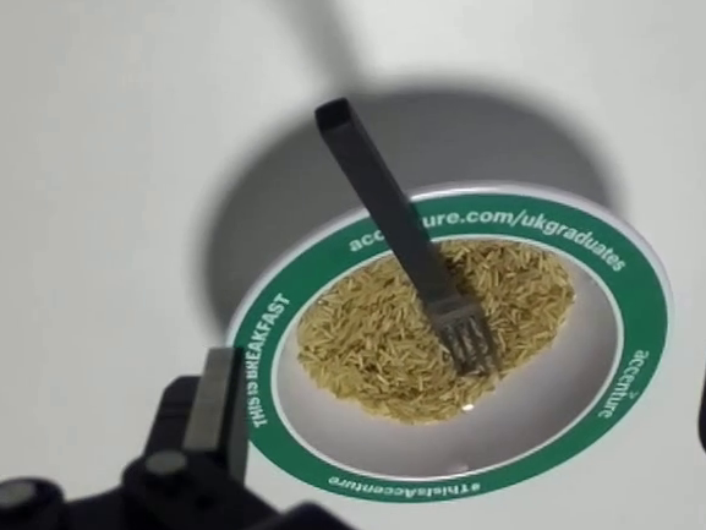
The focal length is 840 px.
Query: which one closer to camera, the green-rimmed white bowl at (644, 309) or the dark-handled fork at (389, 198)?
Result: the dark-handled fork
